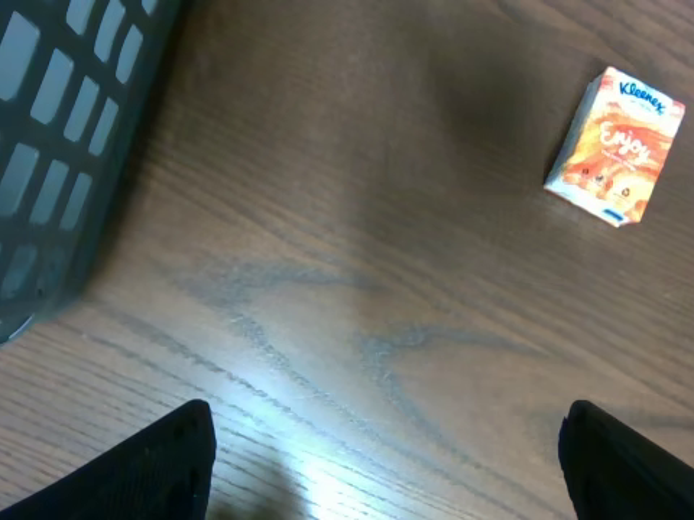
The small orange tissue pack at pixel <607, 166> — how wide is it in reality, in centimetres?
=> about 5.2 cm
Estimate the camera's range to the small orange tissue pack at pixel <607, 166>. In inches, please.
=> about 9.8 in
